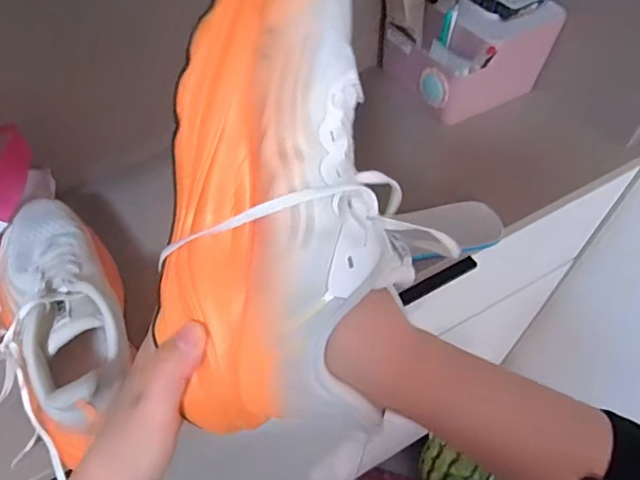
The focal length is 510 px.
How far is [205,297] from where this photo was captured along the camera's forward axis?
259mm

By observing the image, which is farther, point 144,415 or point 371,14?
point 371,14

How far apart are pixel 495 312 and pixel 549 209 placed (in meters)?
0.228

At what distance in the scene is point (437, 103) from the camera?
2.090 feet

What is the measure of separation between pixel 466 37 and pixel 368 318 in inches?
17.38

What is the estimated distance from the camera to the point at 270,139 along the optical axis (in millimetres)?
249

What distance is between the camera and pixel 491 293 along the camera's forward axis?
74.1 cm

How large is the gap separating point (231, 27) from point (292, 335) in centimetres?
15.0

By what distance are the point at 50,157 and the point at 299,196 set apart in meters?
0.435

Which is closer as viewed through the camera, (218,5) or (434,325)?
(218,5)

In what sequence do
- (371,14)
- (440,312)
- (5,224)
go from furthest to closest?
(440,312) > (371,14) > (5,224)

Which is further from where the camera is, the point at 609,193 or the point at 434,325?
the point at 434,325

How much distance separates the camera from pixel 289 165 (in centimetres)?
24.9

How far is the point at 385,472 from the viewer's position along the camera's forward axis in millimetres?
1322

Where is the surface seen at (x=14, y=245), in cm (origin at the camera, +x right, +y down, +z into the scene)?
(-28.5, 0.5, 45.0)

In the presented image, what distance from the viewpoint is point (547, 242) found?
713 millimetres

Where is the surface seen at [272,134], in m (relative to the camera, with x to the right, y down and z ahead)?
(-0.024, -0.051, 0.248)

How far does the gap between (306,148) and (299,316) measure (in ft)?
0.271

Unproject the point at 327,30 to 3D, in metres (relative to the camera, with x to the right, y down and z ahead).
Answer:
(0.003, -0.103, 0.257)

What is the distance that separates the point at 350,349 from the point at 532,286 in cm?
57.5

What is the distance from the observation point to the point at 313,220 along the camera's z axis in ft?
0.804

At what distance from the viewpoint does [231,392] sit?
26.0 cm

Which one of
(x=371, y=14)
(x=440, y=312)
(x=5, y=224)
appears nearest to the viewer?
(x=5, y=224)
